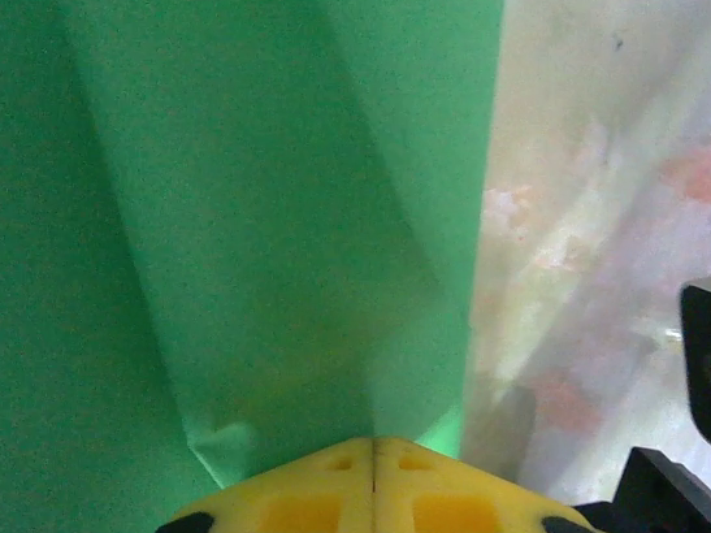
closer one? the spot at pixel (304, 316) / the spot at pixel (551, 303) The spot at pixel (304, 316)
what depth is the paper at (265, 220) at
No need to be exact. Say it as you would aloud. Seven centimetres
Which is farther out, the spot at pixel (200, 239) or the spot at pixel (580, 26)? The spot at pixel (580, 26)
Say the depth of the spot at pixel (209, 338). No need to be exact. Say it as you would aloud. Seven centimetres
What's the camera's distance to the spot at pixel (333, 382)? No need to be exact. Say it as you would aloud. Eight centimetres
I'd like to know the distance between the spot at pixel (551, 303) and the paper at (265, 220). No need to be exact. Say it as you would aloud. Nine centimetres
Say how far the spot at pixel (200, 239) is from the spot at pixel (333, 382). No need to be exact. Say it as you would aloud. Three centimetres
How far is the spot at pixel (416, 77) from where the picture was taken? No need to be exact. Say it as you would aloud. Eight centimetres
